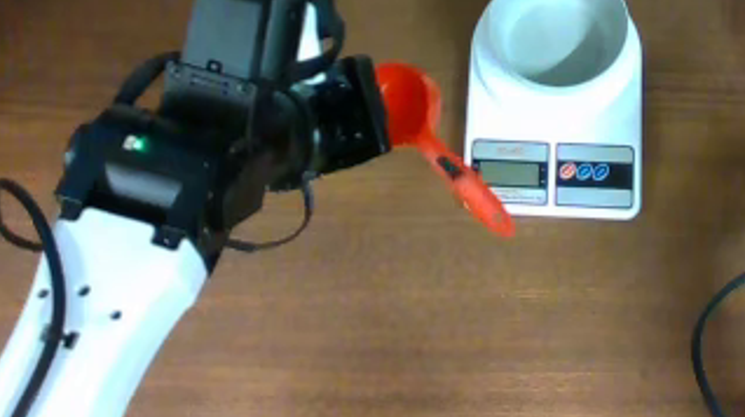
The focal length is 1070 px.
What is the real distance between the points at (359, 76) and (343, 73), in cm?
1.2
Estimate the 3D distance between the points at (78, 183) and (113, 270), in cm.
4.8
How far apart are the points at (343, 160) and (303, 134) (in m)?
0.051
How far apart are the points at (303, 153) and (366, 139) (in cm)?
4.8
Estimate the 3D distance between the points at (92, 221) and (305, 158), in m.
0.163
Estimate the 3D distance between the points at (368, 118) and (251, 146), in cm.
12.6
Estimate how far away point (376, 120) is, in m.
0.656
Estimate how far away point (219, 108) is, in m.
0.553
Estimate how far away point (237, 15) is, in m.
0.545
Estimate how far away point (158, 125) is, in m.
0.515
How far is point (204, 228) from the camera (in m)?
0.504
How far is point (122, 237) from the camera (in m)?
0.481
